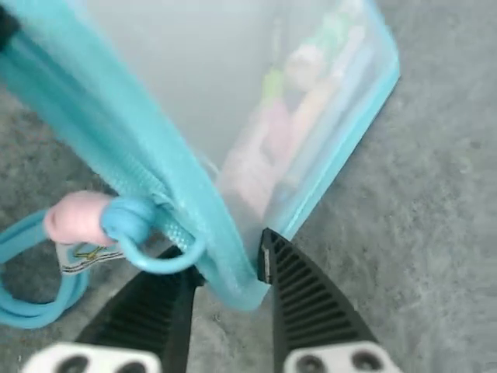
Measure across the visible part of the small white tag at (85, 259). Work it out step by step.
True span ≈ 2.6 cm
Endpoints: (58, 259), (114, 259)
Span in pixels = 114 - 58 = 56 px
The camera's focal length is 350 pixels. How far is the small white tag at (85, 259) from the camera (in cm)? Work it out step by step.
Depth = focal length × true span / span in pixels = 350 × 2.6 / 56 = 16.2 cm
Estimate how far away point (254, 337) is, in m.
0.19
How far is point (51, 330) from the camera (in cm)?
16.8
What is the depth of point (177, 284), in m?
0.10
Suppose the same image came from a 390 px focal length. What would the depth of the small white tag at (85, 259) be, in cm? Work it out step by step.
Depth = focal length × true span / span in pixels = 390 × 2.6 / 56 = 18.1 cm
